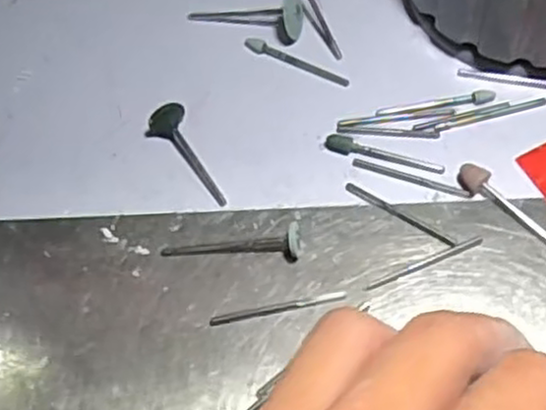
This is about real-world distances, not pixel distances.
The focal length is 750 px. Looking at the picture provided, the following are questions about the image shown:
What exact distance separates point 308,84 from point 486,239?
0.297ft

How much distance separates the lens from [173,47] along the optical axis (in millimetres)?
302

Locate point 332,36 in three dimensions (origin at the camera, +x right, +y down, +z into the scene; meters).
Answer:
(0.023, -0.066, 0.295)

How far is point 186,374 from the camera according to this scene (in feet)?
0.775

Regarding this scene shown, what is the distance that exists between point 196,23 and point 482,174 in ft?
0.433

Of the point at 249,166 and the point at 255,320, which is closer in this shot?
the point at 255,320

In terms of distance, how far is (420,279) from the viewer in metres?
0.244

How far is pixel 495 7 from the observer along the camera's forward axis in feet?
0.835

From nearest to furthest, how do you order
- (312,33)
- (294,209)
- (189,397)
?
(189,397)
(294,209)
(312,33)

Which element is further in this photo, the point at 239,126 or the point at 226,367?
the point at 239,126

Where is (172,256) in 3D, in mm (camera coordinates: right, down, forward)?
(-33, 17, 257)

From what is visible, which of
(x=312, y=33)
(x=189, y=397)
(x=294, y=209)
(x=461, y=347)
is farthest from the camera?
(x=312, y=33)

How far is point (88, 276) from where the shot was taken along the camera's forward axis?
10.05 inches

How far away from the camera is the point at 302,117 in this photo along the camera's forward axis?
279 mm

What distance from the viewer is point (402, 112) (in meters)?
0.277

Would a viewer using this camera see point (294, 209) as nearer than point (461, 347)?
No

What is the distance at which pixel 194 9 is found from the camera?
12.24 inches

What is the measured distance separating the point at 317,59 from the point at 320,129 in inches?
1.31

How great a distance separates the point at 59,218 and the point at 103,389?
0.066 meters

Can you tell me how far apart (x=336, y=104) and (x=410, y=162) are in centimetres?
3.7

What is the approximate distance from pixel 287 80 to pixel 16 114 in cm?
10.2

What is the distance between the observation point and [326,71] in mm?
289

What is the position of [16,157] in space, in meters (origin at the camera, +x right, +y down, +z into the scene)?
(-0.092, -0.017, 0.283)
